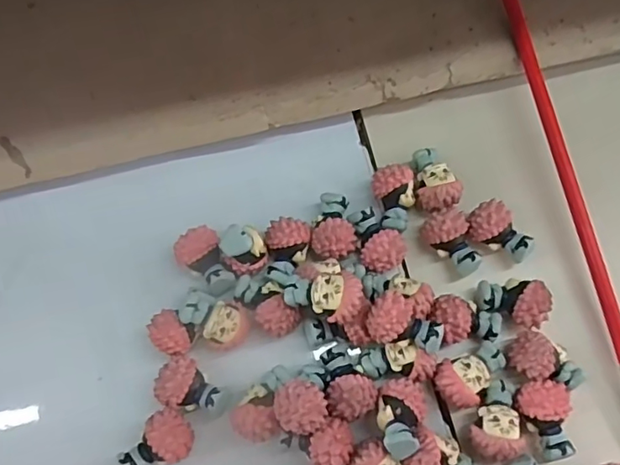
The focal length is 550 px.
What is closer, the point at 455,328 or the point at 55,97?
the point at 455,328

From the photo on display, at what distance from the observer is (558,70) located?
0.263 m

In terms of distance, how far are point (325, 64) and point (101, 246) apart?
0.131 m

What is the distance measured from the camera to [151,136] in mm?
245

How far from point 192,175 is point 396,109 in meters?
0.104

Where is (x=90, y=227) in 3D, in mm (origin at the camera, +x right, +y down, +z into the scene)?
(-95, -2, 235)

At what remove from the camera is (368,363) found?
0.218 meters

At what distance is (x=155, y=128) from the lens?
0.806 ft

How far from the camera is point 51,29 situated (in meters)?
0.265

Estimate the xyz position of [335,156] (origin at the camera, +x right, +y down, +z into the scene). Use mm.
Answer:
(12, -36, 262)

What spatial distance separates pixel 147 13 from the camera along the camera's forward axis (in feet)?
0.871

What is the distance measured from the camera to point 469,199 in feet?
0.851

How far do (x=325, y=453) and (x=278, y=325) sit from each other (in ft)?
0.167

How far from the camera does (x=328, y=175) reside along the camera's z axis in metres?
0.258

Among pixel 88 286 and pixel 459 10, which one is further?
pixel 459 10

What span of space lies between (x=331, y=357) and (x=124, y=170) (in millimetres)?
122

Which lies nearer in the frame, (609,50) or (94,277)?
(94,277)

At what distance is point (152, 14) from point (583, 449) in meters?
0.273

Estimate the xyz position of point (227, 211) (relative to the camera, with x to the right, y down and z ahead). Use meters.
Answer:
(-0.038, -0.010, 0.252)

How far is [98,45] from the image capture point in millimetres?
260

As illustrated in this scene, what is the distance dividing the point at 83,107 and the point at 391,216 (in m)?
0.148
